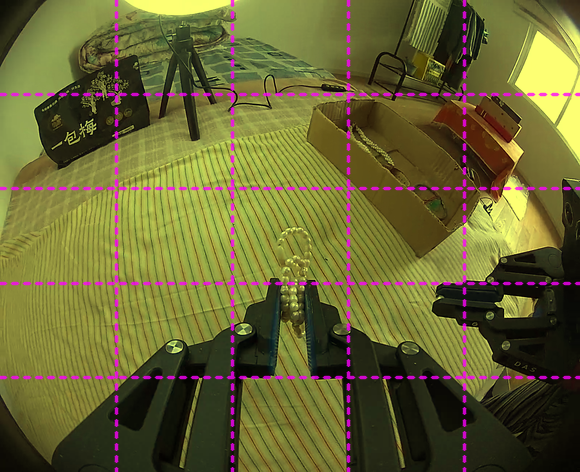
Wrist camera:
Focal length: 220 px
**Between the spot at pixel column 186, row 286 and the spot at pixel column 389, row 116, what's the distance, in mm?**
Roughly 420 mm.

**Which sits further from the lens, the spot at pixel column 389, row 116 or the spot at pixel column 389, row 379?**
The spot at pixel column 389, row 116.

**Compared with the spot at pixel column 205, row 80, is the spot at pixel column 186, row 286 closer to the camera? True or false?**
True.

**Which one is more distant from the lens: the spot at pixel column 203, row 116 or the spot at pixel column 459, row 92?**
The spot at pixel column 459, row 92.

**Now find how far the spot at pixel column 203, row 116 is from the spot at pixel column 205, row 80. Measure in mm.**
Roughly 73 mm.

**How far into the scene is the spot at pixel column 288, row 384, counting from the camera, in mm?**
Roughly 157 mm.

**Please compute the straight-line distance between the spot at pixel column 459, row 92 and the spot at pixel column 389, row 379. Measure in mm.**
Roughly 3270 mm.

